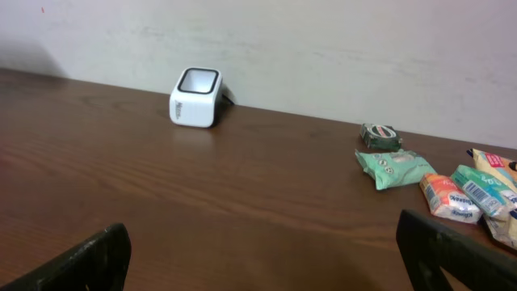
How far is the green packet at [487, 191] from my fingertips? approx. 37.7 cm
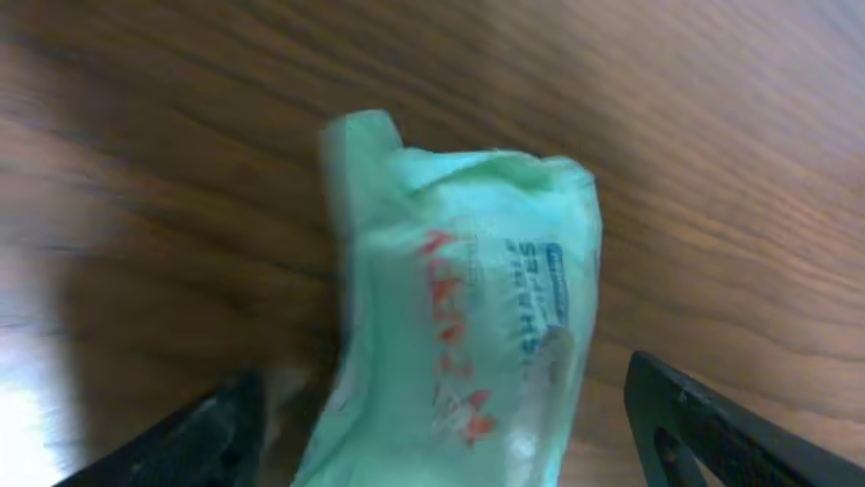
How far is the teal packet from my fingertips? approx. 3.9 cm
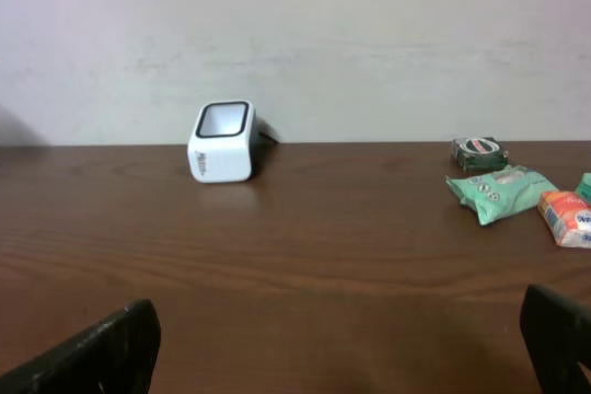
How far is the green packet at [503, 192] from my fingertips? approx. 35.9 cm
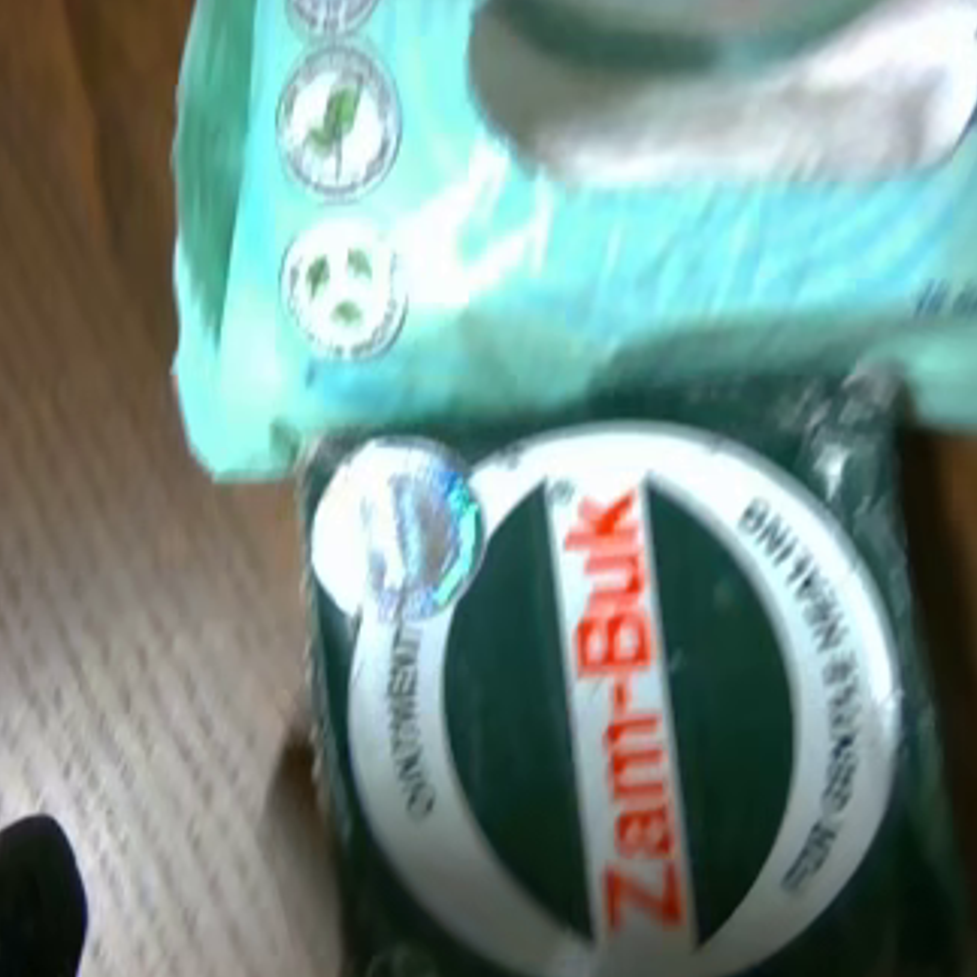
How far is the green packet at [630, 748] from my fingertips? approx. 1.5 cm
